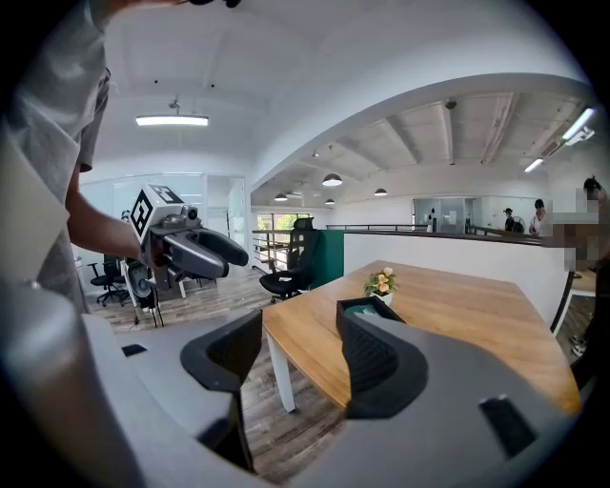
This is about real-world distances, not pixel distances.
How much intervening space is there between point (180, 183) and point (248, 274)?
8.527 ft

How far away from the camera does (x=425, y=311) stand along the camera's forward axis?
0.408 m

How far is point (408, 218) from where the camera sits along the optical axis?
17.042 ft

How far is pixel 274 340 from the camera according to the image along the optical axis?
365 mm

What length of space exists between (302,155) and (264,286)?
196.6 centimetres

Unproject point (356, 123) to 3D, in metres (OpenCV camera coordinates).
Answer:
(0.551, -1.269, 1.234)

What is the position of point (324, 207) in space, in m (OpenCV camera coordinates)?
(0.962, -1.742, 7.054)

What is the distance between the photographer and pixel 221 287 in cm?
245.8

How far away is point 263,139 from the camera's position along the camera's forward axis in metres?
2.790

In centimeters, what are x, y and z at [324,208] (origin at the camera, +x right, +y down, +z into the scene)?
(97.0, -170.9, 712.3)

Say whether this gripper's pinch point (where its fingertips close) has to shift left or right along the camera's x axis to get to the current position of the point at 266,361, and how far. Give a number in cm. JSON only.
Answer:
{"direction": "left", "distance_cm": 31.6}

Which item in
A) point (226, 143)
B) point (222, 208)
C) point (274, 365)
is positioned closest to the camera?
point (274, 365)

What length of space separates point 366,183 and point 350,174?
3.355ft

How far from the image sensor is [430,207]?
15.374ft

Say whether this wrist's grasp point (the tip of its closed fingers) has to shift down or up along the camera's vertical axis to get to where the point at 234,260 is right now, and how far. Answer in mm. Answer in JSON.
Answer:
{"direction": "up", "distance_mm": 23}

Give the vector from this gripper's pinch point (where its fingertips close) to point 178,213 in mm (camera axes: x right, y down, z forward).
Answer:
(-201, -101, 83)

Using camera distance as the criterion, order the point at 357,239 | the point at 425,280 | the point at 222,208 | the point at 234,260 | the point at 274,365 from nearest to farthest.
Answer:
the point at 234,260 < the point at 274,365 < the point at 425,280 < the point at 357,239 < the point at 222,208

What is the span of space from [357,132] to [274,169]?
2.755 meters

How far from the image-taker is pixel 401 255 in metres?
0.965

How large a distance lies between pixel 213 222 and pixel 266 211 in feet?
6.905

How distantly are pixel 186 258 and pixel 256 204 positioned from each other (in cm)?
587.1

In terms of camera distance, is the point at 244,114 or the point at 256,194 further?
the point at 256,194

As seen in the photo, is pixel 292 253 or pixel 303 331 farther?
pixel 292 253

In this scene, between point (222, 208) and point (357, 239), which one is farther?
point (222, 208)

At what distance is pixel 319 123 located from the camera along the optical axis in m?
1.471

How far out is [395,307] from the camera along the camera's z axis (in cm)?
46.9

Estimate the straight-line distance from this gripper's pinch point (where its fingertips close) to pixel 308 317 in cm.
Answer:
41.0
